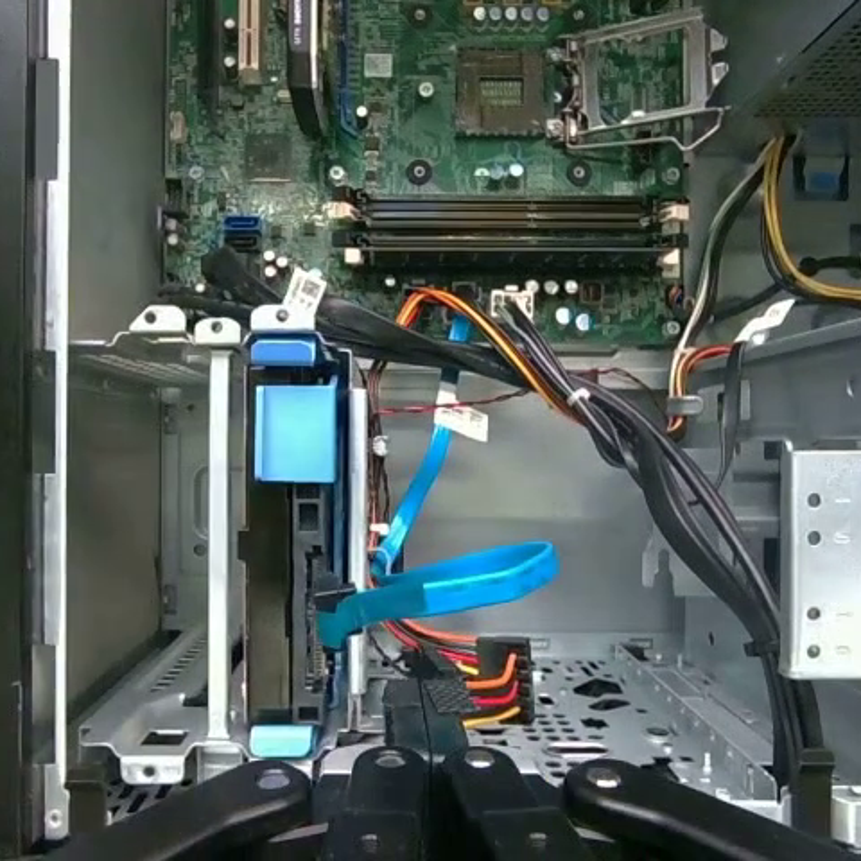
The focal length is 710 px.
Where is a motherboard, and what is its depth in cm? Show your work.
Pixel: (366, 142)
Edges: (167, 175), (686, 175)
Apparent size = 686 - 167 = 519 px
Physical size ≈ 24.3 cm
Depth = focal length * physical size / apparent size = 710 * 24.3 / 519 = 33.2 cm
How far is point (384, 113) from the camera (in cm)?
33.4
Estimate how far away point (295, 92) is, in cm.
27.4
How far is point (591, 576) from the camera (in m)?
0.350
